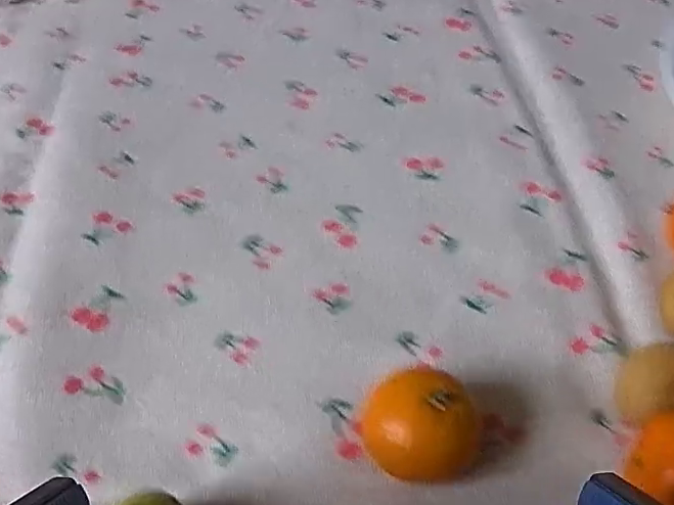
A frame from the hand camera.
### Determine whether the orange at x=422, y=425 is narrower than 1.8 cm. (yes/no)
no

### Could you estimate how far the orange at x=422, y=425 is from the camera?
18.6 cm

